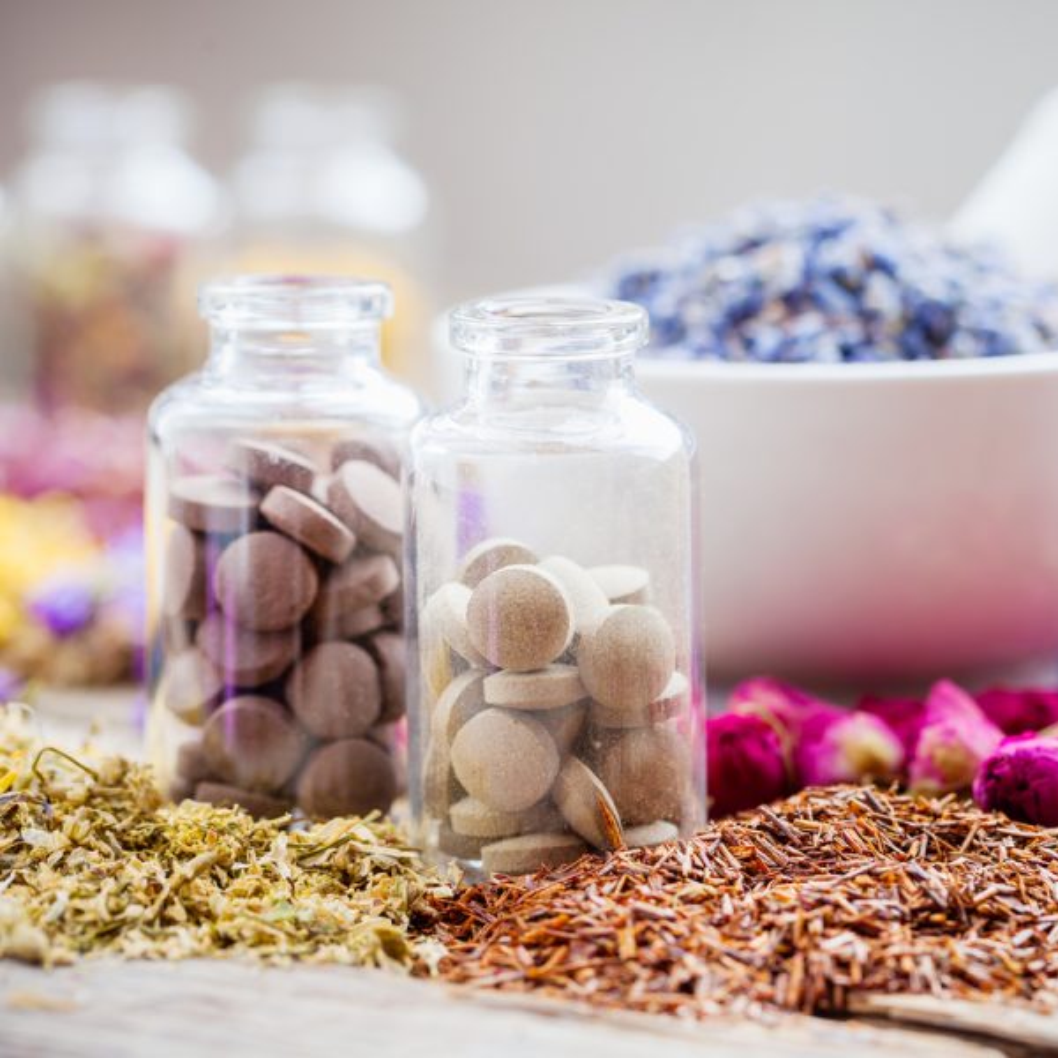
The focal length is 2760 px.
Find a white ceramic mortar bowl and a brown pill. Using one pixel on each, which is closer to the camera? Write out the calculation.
White ceramic mortar bowl: at (940, 498), depth ≈ 31.1 cm
Brown pill: at (499, 820), depth ≈ 25.9 cm
Depths: 25.9 < 31.1
Closer to the camera: brown pill
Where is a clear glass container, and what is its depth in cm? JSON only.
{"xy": [554, 595], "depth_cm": 25.6}
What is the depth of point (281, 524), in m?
0.273
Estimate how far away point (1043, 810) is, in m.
0.268
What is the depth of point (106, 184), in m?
0.451
